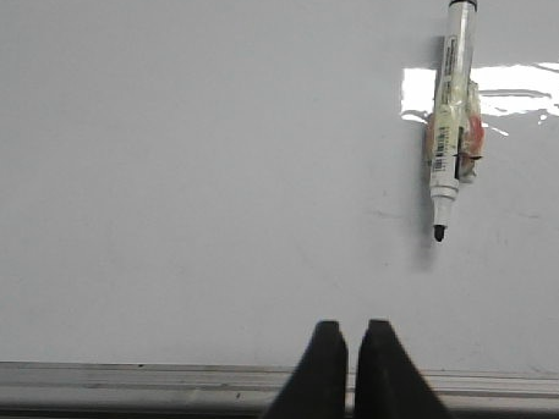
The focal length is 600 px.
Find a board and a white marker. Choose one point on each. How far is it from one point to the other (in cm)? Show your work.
Board: at (146, 144), depth ≈ 32.5 cm
White marker: at (453, 121), depth ≈ 30.0 cm
Offset across the image ≈ 16.1 cm
Depth offset = 32.5 - 30.0 = 2.5 cm
Distance = sqrt(offset across the image^2 + depth offset^2) = sqrt(16.1^2 + 2.5^2) = 16.3 cm
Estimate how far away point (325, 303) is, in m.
0.297
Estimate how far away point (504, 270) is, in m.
0.301
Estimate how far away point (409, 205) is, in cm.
31.3
